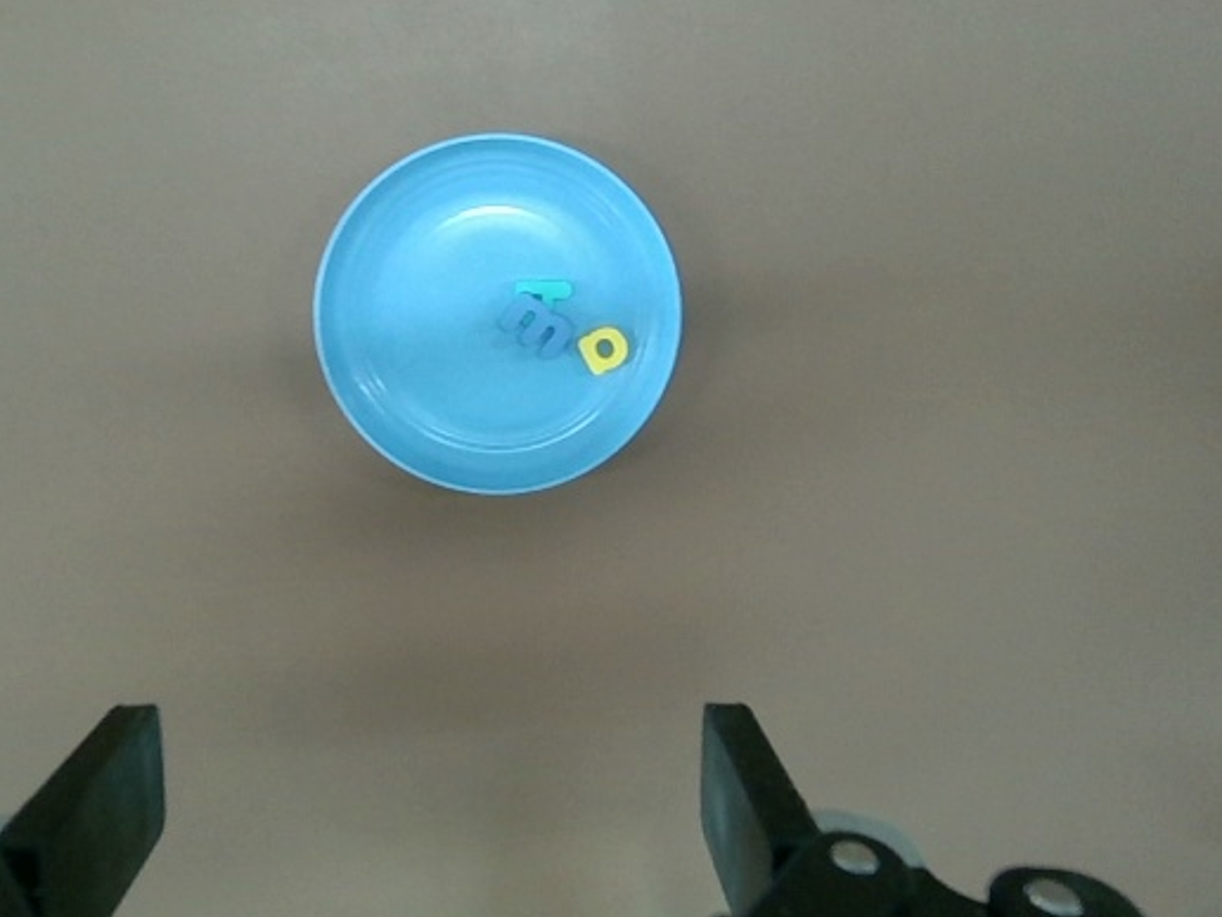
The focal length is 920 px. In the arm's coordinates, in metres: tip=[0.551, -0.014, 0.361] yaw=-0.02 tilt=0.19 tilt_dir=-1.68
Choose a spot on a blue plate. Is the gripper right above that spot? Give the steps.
Blue plate: at (498, 302)
Where the gripper would land: (483, 314)
Error right in the image ≈ 0.009 m
Error up in the image ≈ 0.006 m
Image right, in the arm's axes = (cos(yaw), sin(yaw)) = (cos(-0.02), sin(-0.02)) = (1.000, -0.020)
Image up, in the arm's axes = (-sin(yaw), cos(yaw)) = (0.020, 1.000)
Move = error right × image right + error up × image up = 0.009 × (1.000, -0.020) + 0.006 × (0.020, 1.000) = (0.009, 0.006) m
New position = tip + move = (0.551, -0.014) + (0.009, 0.006) = (0.560, -0.008) m
Length of the move = √(0.009² + 0.006²) = 0.011 m
Lined up (within 0.02 m)? 0.011 < 0.02, so yes
